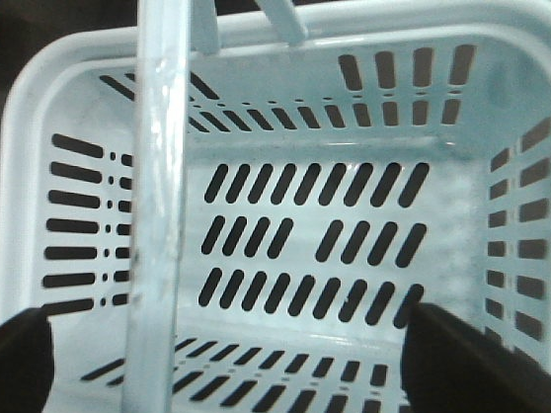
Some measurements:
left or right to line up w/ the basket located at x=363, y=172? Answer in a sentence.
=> Measured against the claw, the basket located at x=363, y=172 lies right.
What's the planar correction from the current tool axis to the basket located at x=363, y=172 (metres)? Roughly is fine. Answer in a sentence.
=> To line the gripper up with the basket located at x=363, y=172 in its own frame, it should move 0.09 m right and 0.02 m down.
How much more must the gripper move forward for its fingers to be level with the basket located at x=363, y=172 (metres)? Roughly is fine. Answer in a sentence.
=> The approach-axis offset between the TCP and the basket located at x=363, y=172 is 0.22 m.
